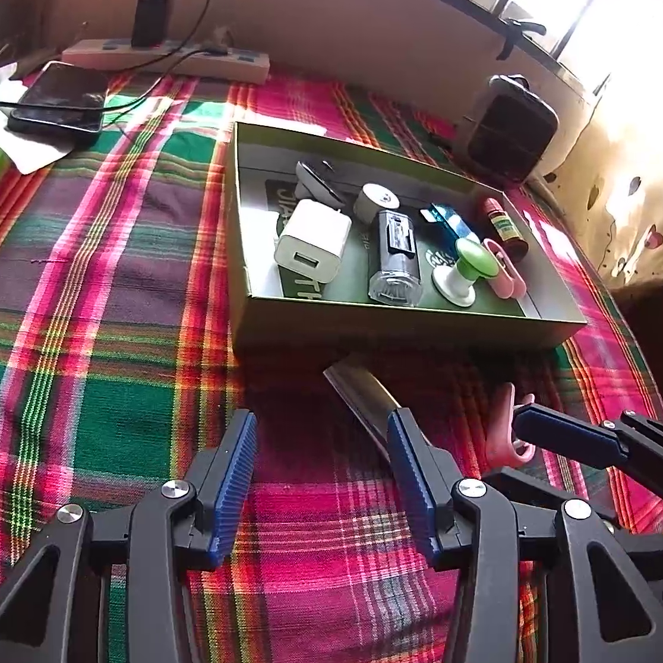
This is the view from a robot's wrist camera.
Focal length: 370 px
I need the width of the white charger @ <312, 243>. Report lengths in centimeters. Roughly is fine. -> 3
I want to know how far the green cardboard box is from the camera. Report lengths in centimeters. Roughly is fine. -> 13
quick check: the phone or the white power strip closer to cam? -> phone
